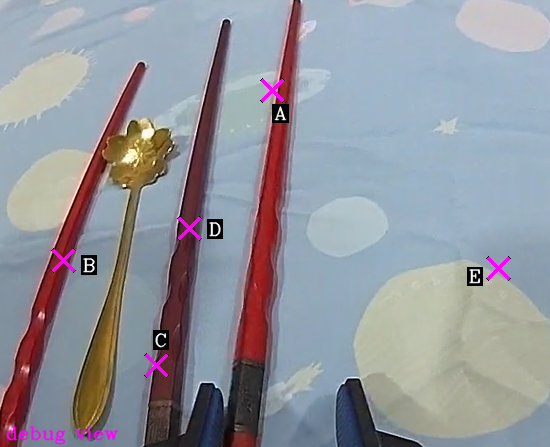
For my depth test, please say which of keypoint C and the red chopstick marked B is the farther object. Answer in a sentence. The red chopstick marked B lies farther out.
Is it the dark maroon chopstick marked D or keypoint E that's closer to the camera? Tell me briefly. Keypoint E, by the look of it.
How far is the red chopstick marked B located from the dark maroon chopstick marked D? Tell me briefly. roughly 48 mm
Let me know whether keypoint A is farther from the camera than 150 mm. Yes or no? Yes.
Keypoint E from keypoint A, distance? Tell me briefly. Around 121 mm.
